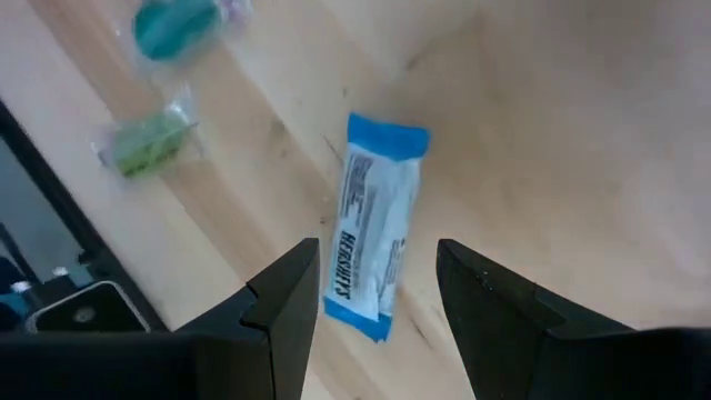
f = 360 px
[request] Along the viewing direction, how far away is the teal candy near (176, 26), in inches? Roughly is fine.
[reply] 6in
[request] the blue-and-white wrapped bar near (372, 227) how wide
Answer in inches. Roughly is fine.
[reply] 1in
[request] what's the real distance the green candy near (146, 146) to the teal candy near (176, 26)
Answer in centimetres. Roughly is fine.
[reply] 6cm
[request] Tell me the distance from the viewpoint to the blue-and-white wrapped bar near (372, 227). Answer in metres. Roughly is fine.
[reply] 0.14m
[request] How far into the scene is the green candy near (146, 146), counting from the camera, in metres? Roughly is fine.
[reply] 0.18m
